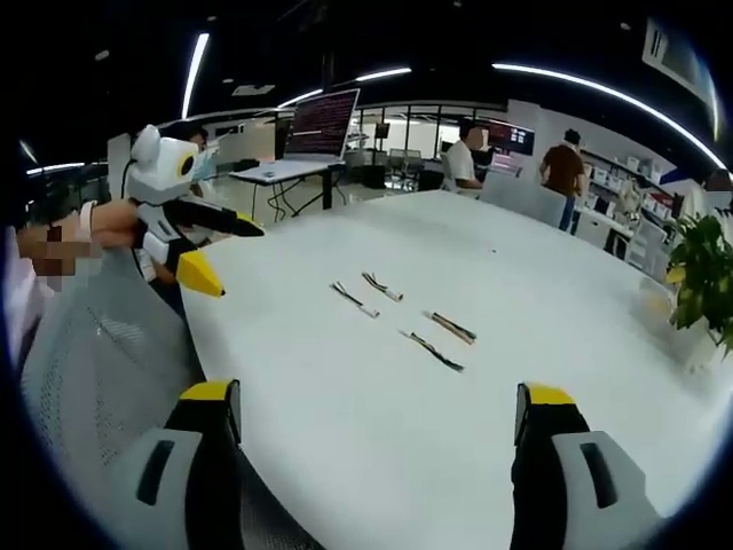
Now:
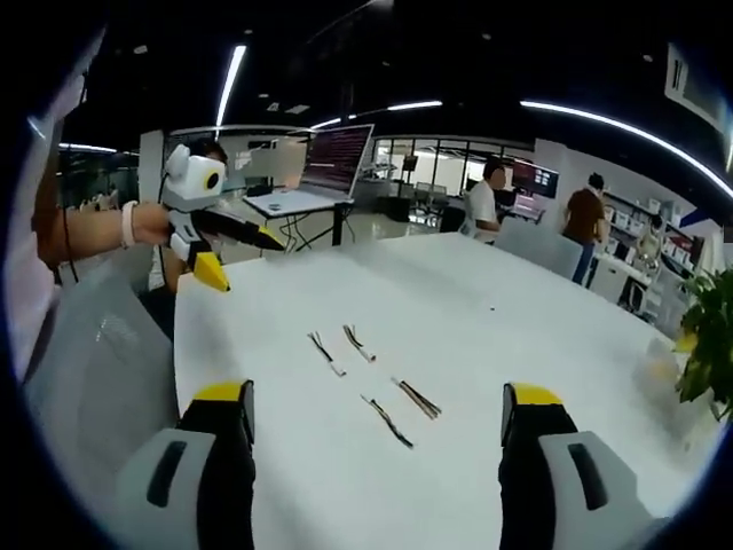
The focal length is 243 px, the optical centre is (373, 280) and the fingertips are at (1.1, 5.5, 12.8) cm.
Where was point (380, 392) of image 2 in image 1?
[416, 325]
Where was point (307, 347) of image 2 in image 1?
[334, 296]
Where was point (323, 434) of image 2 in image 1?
[373, 373]
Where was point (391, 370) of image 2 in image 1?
[420, 305]
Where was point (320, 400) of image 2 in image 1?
[360, 341]
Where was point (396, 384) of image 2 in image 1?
[428, 317]
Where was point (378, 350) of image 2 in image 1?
[402, 290]
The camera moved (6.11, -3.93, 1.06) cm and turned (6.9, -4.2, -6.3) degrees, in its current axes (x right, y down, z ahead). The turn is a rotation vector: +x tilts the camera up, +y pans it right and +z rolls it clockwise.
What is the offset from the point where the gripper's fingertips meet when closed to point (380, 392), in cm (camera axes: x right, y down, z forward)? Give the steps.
Match in image 1: (416, 325)
Lens distortion: small
Corrected for the turn = (416, 325) rotated by (-6.9, 4.2, 6.3) degrees = (429, 363)
Parallax in x = 429 - 380 = 49 px
Pixels from centre = 429 - 373 = 56 px
Depth = (focal length · move right - pixels from centre · move ahead) / parallax = (243 · 6.11 - 56 · 1.06) / 49 = (1484.73 - 59.36) / 49 = 1425.37 / 49 = 29.1 cm
Right of the camera ≈ 1.0 cm
Down from the camera ≈ 14.4 cm
From the fingertips = (right, down, depth) - fingertips = (1.0, 14.4, 29.1) - (1.1, 5.5, 12.8) = (-0.1, 8.9, 16.3) cm
Between the fingers? no
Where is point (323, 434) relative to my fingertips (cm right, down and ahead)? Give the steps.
Match in image 1: (373, 373)
Lens distortion: too large to triangulate
Estimated depth ≈ 22.3 cm
Right of the camera ≈ -5.5 cm
Down from the camera ≈ 16.9 cm
From the fingertips = (right, down, depth) - fingertips = (-5.5, 16.9, 22.3) - (1.1, 5.5, 12.8) = (-6.6, 11.4, 9.5) cm
Between the fingers? no
